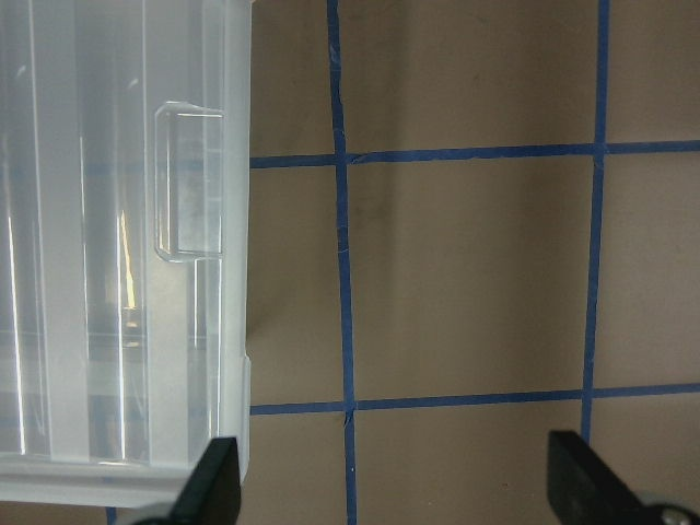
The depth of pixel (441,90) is 0.451 metres.
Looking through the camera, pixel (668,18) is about 0.446 metres away.
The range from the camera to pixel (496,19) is 0.442 metres.
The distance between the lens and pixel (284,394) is 0.494 metres.
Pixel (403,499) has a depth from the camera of 0.519 metres.
